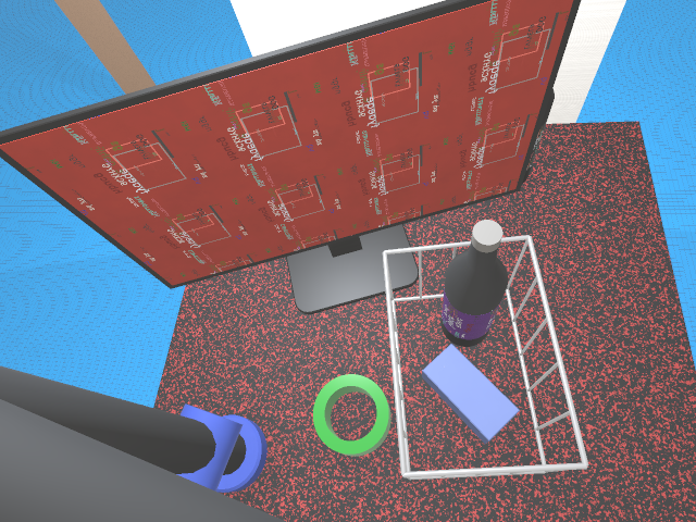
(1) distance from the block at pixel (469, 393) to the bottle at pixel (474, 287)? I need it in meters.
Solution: 0.187
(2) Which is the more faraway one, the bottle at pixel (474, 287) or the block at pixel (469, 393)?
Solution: block
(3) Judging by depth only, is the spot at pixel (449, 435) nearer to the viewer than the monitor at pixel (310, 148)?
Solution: No.
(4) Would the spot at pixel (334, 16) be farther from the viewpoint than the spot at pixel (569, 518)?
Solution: Yes.
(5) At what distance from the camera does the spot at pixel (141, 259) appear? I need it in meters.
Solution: 0.669
